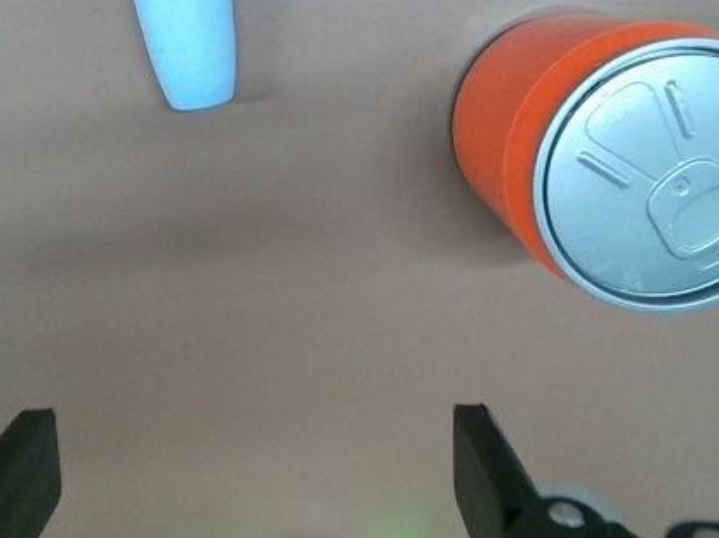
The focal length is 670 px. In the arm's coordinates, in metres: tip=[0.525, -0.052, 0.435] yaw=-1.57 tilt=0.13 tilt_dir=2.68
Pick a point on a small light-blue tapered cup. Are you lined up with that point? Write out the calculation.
Small light-blue tapered cup: at (186, 19)
Going straight down, the gripper lands at: (312, 123)
Error right in the image ~ -0.089 m
Error up in the image ~ 0.090 m
Image right, in the arm's axes = (cos(yaw), sin(yaw)) = (cos(-1.57), sin(-1.57)) = (0.001, -1.000)
Image up, in the arm's axes = (-sin(yaw), cos(yaw)) = (1.000, 0.001)
Move = error right * image right + error up * image up = -0.089 * (0.001, -1.000) + 0.090 * (1.000, 0.001) = (0.090, 0.089) m
Goal = tip + move = (0.525, -0.052) + (0.090, 0.089) = (0.615, 0.037) m
Distance to move = sqrt(0.090**2 + 0.089**2) = 0.127 m
Lined up (within 0.02 m)? 0.127 >= 0.02, so no
